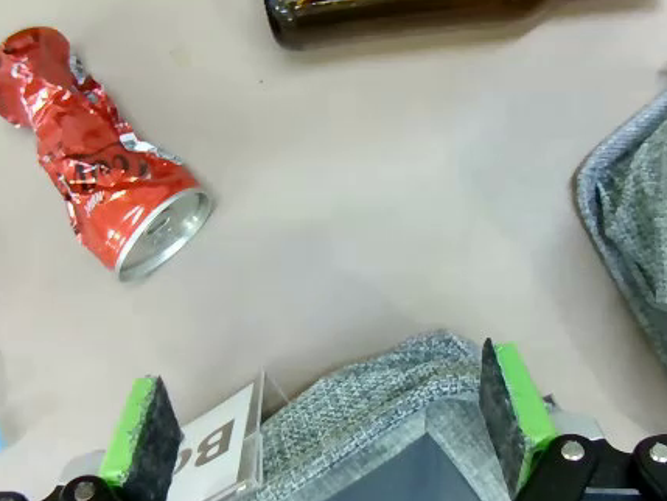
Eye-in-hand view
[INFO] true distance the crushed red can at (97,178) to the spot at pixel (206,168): 5.6cm
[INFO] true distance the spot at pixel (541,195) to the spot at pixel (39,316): 24.7cm
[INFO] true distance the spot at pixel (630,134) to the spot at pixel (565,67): 4.3cm
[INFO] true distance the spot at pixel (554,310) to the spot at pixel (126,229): 18.1cm
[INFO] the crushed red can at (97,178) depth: 20.9cm
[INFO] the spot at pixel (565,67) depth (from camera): 23.9cm
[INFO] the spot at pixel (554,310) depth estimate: 23.4cm
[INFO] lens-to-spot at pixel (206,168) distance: 25.2cm
